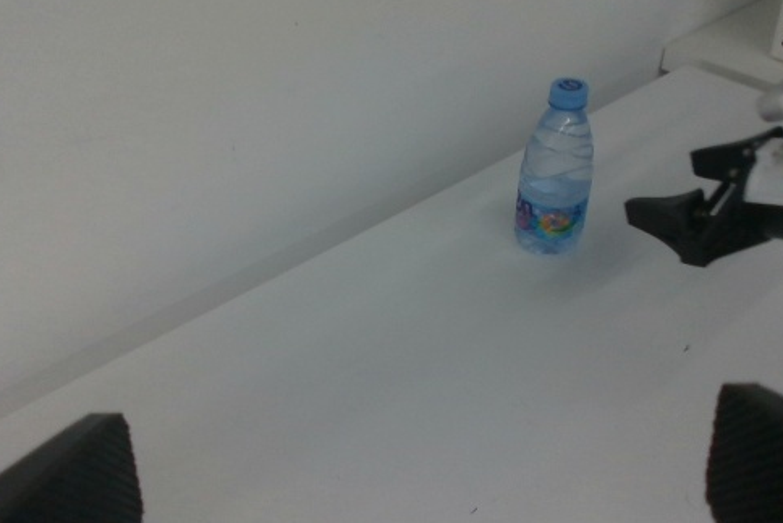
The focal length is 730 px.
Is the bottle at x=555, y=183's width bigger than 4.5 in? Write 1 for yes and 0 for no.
0
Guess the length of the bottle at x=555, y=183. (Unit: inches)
6 in
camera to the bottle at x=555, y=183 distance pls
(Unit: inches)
26 in
